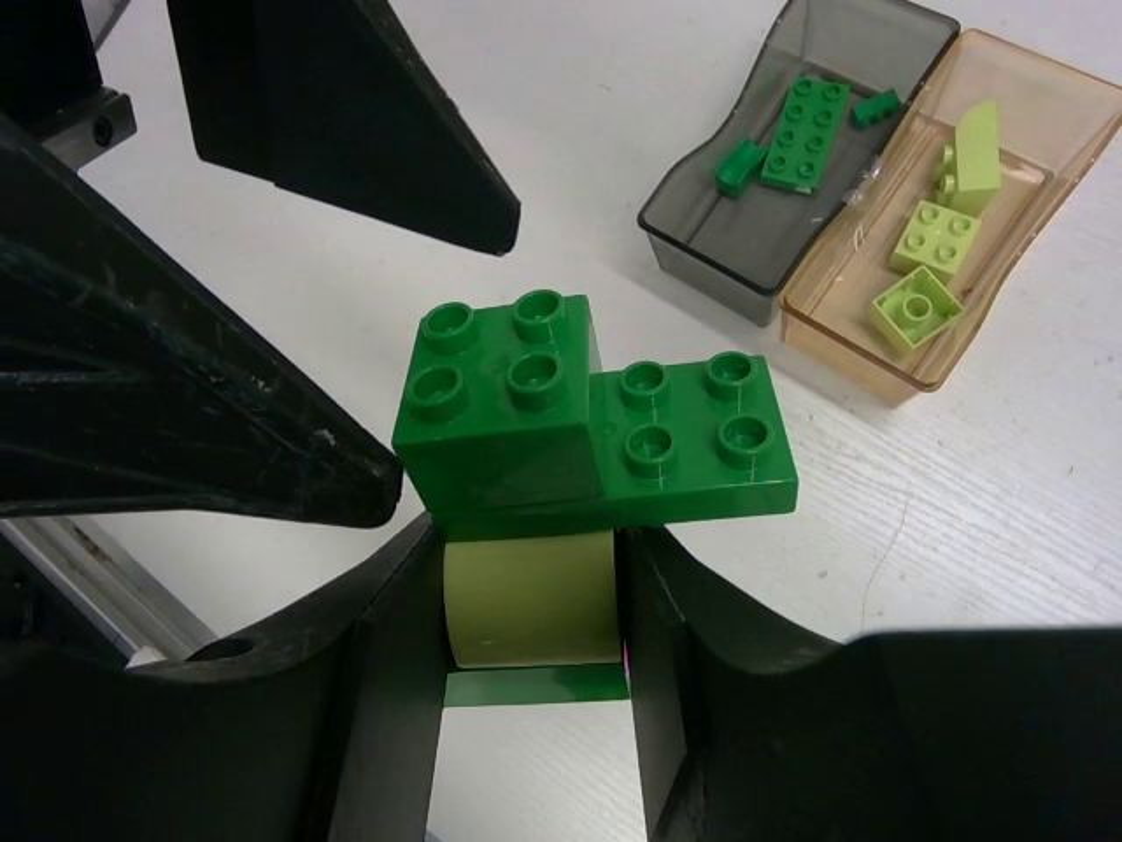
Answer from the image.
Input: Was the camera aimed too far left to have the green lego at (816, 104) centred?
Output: Yes.
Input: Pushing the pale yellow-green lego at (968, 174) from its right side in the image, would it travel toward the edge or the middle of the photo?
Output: The middle.
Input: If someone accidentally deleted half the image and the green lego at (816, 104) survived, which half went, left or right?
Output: Left.
